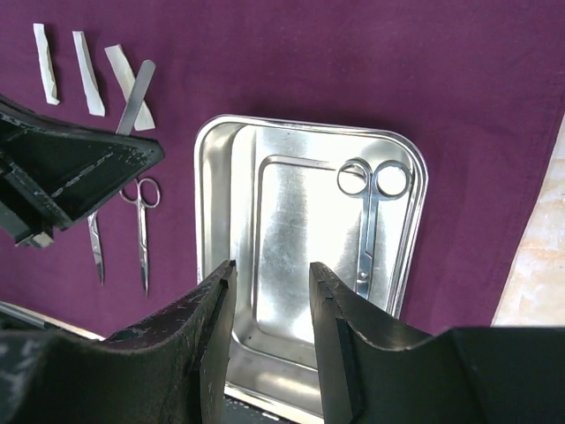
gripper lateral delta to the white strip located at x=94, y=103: Left: 171 mm.
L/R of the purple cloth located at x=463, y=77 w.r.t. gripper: Right.
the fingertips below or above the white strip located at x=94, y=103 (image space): Below.
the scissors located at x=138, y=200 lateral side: Left.
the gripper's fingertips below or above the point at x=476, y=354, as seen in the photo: Above.
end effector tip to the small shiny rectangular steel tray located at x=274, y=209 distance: 144 mm.
